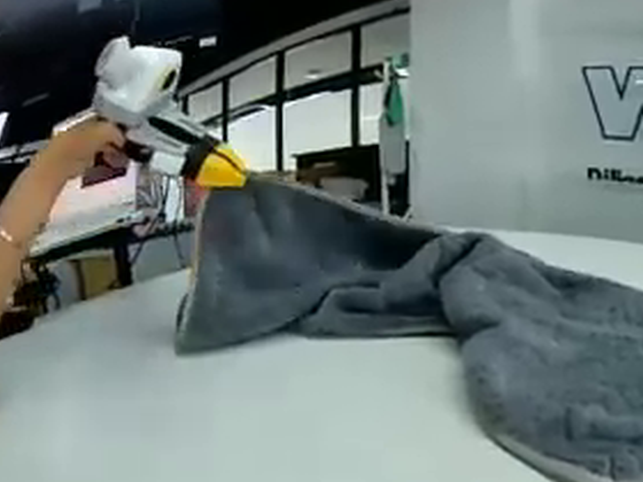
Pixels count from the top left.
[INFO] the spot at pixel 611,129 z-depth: 2.2m
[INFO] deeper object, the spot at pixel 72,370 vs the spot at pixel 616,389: the spot at pixel 72,370
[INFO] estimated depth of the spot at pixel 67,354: 0.5m
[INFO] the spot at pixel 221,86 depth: 5.6m
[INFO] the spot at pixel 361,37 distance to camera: 4.1m
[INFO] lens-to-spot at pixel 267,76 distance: 5.0m
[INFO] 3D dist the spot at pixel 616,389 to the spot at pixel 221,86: 5.9m
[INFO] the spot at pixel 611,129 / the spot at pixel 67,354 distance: 2.6m
